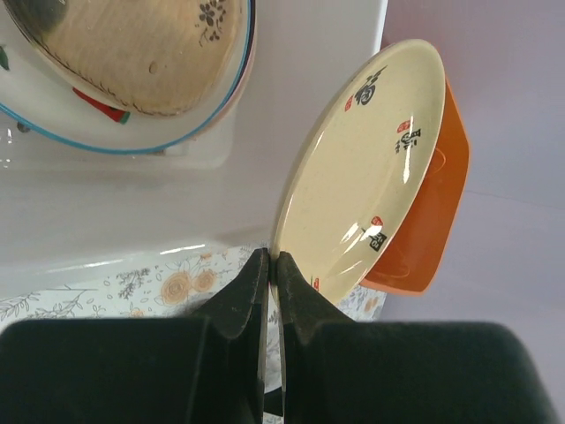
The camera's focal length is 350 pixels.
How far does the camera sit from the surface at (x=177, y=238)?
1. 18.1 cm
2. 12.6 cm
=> 1
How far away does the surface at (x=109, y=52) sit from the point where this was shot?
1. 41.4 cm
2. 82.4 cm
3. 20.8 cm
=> 3
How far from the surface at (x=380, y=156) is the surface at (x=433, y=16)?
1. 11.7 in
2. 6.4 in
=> 1
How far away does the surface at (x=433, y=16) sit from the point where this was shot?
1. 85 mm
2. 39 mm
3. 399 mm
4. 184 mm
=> 3
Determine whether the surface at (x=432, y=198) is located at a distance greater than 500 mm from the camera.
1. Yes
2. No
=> 1
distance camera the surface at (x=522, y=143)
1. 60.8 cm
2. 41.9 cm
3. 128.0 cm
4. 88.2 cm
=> 1
